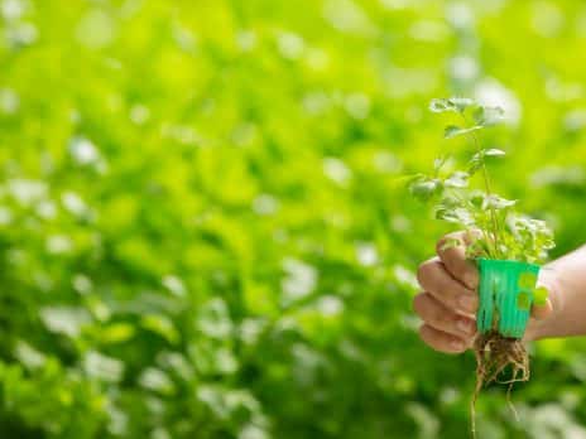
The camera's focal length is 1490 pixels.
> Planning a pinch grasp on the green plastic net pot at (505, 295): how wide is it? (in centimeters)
approx. 4 cm
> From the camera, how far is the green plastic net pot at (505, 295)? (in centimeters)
approx. 106 cm
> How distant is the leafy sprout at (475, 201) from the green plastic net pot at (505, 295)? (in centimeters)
approx. 7 cm
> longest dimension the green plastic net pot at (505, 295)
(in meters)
approx. 0.05 m
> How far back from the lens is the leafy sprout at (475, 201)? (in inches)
approx. 42 in
